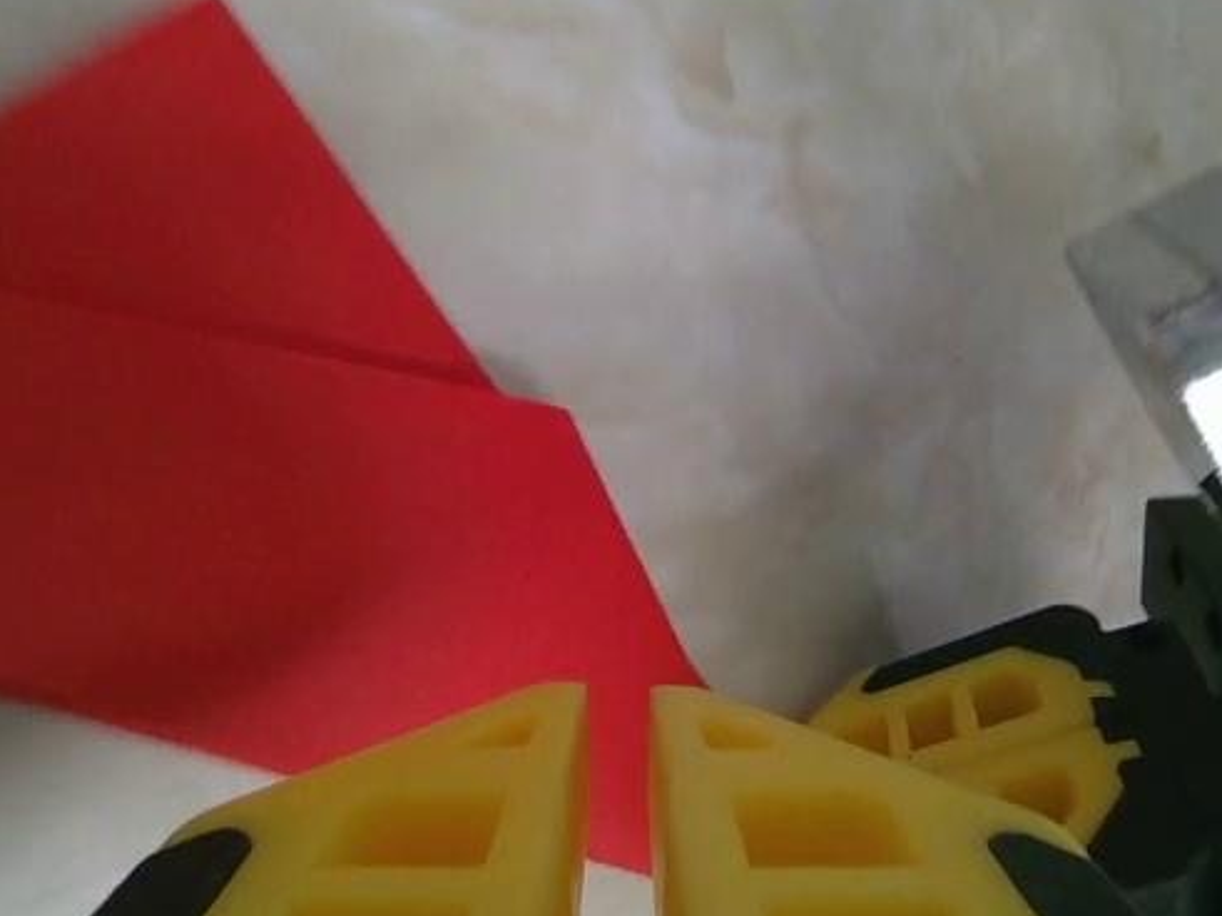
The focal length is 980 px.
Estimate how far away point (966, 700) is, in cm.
14.1
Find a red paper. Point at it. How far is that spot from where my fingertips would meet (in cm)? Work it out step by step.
Where the fingertips would meet: at (622, 731), depth ≈ 9.4 cm
Red paper: at (145, 496), depth ≈ 10.2 cm
Forward = object depth - fingertip depth = 10.2 - 9.4 = 0.8 cm
Right of the fingertips ≈ -5.0 cm
Down from the fingertips ≈ -2.2 cm
Total distance = sqrt(forward^2 + right^2 + down^2) = sqrt(0.8^2 + (-5.0)^2 + (-2.2)^2) = 5.5 cm
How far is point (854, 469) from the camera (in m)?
0.176
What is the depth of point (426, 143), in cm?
12.0
